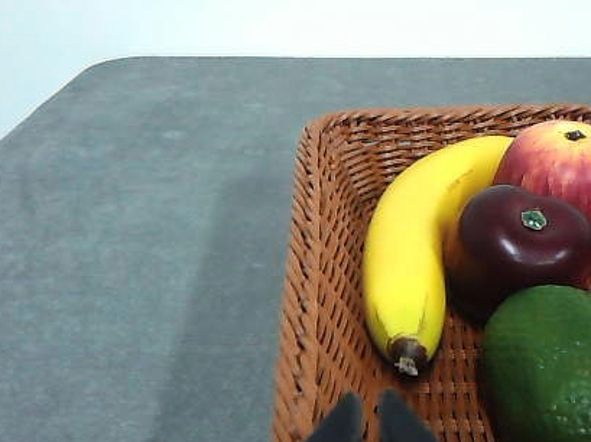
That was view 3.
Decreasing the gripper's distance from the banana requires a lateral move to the right.
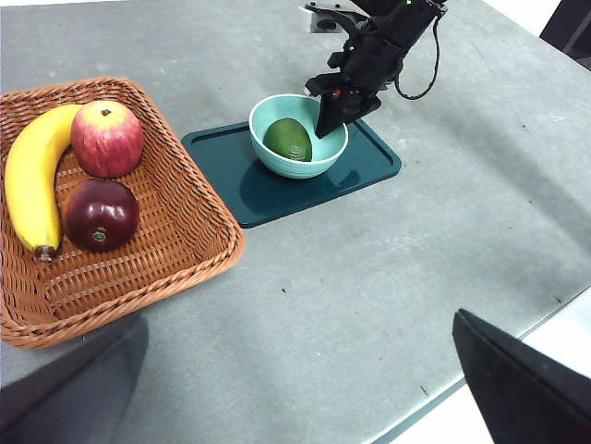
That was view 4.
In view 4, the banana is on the left.
